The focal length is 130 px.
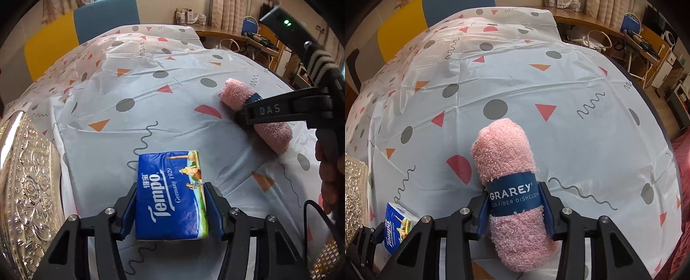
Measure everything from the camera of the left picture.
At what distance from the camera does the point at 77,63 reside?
0.308m

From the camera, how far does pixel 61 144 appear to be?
0.139 meters

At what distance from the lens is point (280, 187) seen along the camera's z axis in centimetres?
11.2

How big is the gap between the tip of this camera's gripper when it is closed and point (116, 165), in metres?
0.063

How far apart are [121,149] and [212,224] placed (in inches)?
4.81

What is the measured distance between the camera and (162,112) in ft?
0.575

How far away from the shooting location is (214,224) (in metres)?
0.071

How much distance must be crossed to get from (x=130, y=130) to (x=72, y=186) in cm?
10.2

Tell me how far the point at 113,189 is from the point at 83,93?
0.182 m

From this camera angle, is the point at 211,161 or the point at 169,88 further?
the point at 169,88

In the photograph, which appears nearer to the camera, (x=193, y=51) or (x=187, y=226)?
(x=187, y=226)

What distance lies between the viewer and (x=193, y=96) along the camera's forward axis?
0.192 m

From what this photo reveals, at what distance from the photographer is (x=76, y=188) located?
120mm

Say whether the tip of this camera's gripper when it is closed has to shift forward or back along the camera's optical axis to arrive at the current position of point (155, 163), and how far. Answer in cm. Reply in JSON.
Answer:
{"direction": "back", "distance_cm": 2.6}

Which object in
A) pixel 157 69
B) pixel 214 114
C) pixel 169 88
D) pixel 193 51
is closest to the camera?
pixel 214 114

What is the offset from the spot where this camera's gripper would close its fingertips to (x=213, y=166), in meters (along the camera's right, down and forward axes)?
(0.043, -0.018, 0.001)

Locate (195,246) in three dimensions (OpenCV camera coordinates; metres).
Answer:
(0.021, 0.083, 0.092)

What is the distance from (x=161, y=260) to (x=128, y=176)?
3.50 inches

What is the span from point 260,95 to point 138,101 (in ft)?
0.754

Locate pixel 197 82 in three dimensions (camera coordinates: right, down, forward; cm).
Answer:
(4.8, -12.3, 21.4)

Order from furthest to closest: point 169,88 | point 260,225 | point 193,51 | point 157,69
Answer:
point 193,51
point 157,69
point 169,88
point 260,225

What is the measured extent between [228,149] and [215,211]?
86 millimetres

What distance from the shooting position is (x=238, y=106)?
156mm

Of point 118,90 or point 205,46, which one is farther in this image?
point 205,46

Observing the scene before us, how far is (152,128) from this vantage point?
160 millimetres

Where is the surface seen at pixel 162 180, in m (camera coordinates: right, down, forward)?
(-0.007, 0.022, 0.097)

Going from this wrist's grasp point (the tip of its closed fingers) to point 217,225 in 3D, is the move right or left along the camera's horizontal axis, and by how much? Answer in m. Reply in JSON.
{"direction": "right", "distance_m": 0.028}
